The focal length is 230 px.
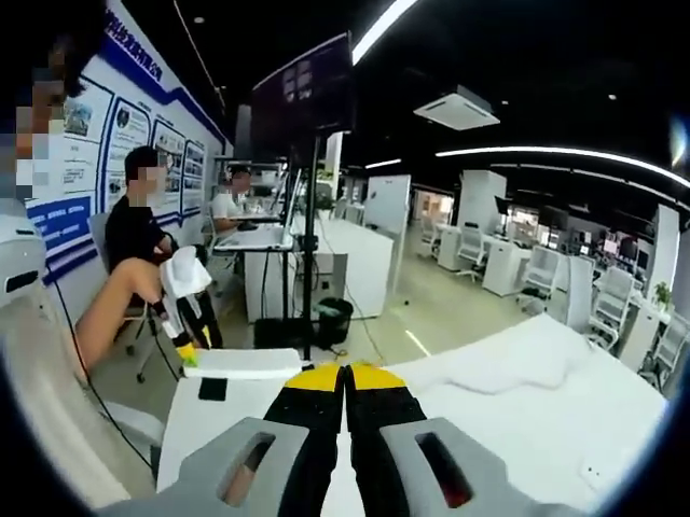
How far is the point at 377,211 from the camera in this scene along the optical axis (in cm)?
259.2

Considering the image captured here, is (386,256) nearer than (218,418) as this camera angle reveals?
No

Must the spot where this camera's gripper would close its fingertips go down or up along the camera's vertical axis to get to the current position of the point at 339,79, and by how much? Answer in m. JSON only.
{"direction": "up", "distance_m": 0.592}

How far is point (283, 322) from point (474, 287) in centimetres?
290.2

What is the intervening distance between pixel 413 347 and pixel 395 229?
1.150 m

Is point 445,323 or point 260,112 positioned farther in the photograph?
point 445,323

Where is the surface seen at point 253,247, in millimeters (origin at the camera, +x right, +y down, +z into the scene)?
(-296, -49, 705)

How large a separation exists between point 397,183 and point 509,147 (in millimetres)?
2589

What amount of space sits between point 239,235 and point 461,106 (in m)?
2.877

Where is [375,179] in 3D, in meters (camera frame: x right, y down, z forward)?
(0.388, -1.022, 2.661)

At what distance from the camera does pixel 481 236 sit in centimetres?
307.3

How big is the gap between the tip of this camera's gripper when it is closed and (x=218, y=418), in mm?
290

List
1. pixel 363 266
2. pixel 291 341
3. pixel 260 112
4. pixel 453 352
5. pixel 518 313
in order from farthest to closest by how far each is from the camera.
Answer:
pixel 518 313
pixel 363 266
pixel 291 341
pixel 260 112
pixel 453 352

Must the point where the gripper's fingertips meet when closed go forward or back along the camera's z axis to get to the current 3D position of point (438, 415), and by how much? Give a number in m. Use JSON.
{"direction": "forward", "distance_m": 0.164}

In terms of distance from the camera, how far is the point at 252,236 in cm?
85.6

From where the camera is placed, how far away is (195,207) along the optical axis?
3251 mm

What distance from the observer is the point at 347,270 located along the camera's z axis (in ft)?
6.174

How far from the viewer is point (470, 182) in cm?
431.9

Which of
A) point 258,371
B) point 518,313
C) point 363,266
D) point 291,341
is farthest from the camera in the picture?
point 518,313

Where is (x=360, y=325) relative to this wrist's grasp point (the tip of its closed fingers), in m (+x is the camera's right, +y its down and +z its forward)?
(0.133, 0.506, 1.817)

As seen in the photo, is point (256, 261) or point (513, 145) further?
point (513, 145)

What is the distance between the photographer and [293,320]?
1.733m

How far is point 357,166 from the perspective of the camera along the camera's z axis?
4.682m

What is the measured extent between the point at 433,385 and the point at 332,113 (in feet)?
2.397

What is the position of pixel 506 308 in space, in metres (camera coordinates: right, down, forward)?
(2.145, 0.617, 2.414)

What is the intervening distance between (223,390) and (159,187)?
2.705 metres

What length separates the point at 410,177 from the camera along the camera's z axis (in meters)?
2.002
